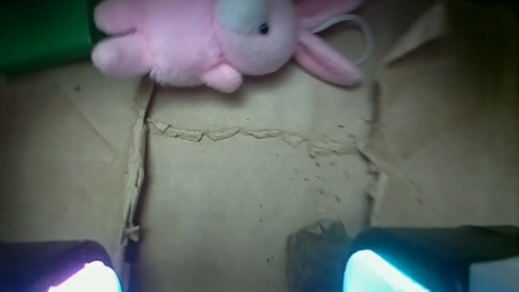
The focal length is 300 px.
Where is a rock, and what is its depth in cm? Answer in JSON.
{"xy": [316, 262], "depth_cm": 13.3}
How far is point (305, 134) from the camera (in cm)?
14.1
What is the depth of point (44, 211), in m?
0.15
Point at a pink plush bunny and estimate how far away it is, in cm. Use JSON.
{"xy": [219, 26], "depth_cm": 10.8}
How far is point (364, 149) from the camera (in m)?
0.14
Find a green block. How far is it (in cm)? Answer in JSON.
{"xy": [37, 21], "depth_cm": 13.1}
